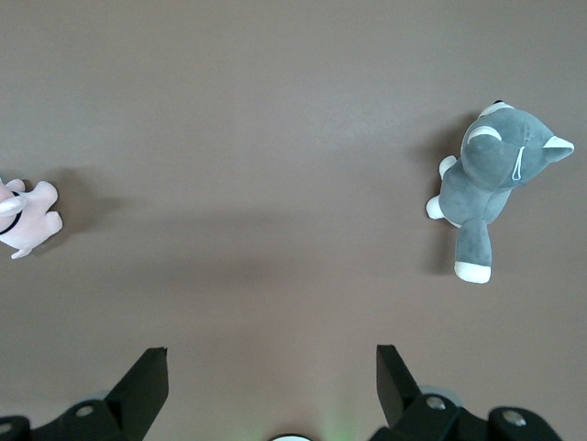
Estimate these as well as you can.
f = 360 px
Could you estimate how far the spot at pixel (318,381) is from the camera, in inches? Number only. 27.5
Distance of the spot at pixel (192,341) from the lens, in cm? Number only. 68.7
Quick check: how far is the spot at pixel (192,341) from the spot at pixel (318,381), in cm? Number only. 26.0
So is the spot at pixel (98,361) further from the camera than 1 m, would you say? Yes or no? No
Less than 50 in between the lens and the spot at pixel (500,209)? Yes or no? Yes
